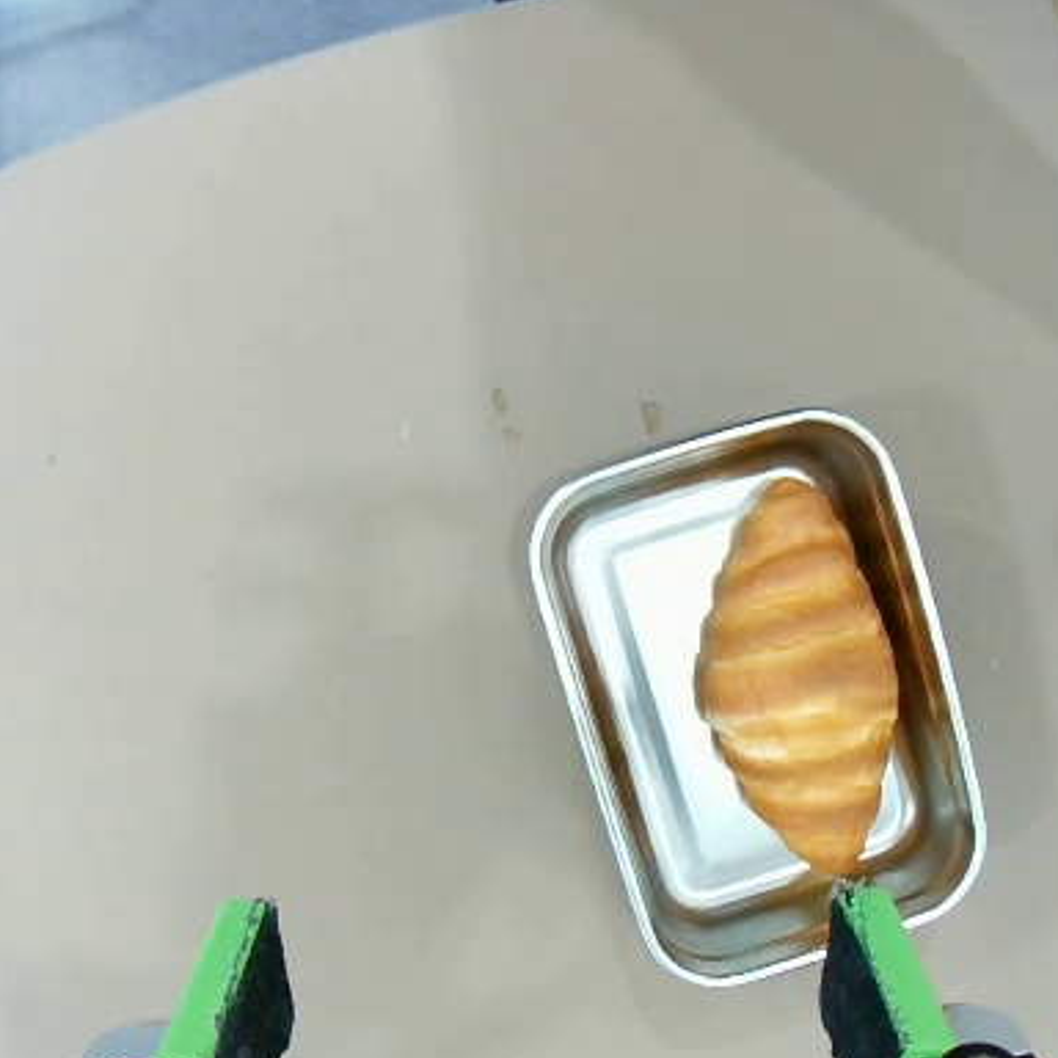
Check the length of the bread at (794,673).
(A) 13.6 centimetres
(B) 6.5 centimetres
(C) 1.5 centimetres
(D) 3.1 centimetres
A
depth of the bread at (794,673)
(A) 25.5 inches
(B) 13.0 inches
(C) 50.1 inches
B
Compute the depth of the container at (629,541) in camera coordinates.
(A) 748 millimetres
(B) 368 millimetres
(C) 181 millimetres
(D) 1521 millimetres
B
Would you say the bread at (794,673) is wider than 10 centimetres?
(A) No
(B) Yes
A
